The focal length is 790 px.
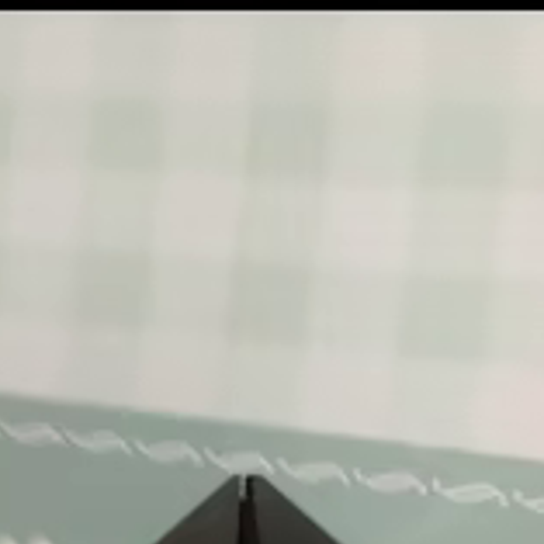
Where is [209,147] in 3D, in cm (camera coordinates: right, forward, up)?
(-3.0, 38.7, 6.0)

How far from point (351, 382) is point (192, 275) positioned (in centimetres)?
9.2

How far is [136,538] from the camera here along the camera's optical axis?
1.234 feet

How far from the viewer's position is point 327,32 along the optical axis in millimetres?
385

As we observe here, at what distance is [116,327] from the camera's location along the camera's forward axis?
0.39m

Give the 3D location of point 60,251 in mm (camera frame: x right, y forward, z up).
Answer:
(-106, 396, 10)

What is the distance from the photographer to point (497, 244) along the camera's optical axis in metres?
0.36

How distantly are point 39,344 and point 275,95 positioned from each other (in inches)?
6.61

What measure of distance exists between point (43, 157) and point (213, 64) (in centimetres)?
9.6

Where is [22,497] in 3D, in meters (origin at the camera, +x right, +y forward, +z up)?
(-0.126, 0.388, -0.113)

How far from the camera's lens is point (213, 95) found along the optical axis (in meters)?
0.39

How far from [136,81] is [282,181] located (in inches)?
3.46

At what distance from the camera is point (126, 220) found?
392 millimetres

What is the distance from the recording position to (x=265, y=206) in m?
0.38

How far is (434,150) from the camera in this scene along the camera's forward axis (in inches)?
14.58

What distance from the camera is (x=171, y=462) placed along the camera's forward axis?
37.6cm

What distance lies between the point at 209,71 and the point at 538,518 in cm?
25.6

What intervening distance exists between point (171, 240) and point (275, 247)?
51mm
